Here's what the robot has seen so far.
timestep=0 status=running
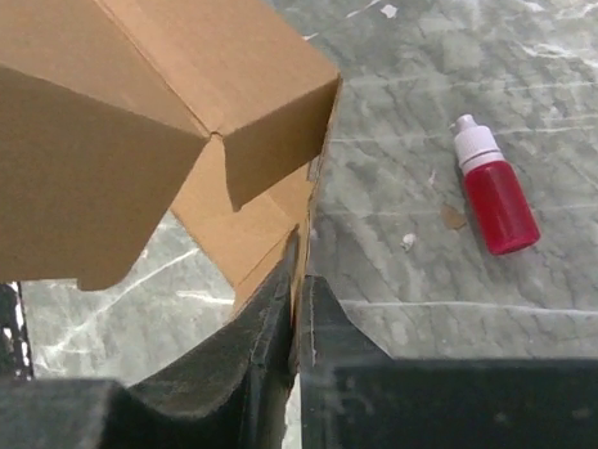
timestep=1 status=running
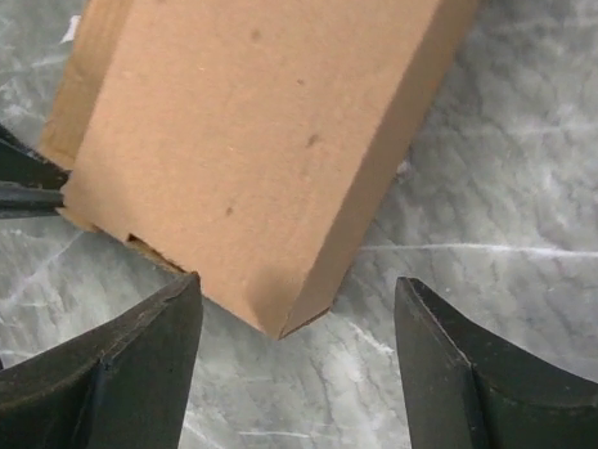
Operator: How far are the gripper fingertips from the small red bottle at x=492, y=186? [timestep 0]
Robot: It measures 10.6 cm.
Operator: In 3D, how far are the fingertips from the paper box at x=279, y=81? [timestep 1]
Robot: It measures 5.9 cm.
